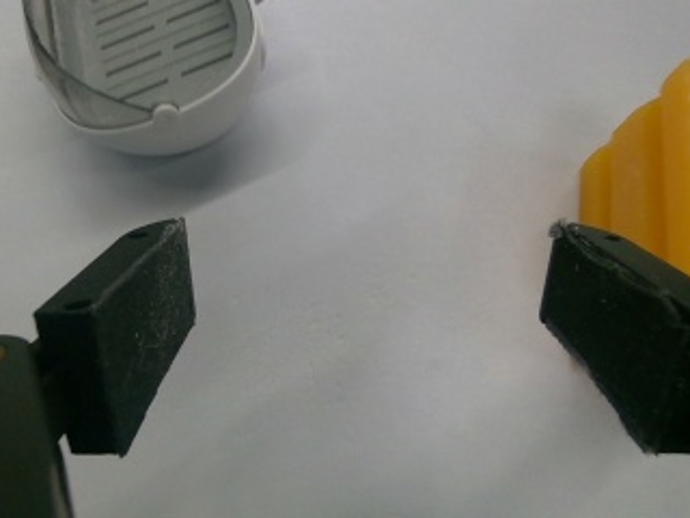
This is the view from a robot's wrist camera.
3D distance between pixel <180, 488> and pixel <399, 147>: 17.4 centimetres
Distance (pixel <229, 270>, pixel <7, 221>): 9.8 centimetres
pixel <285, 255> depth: 20.2 centimetres
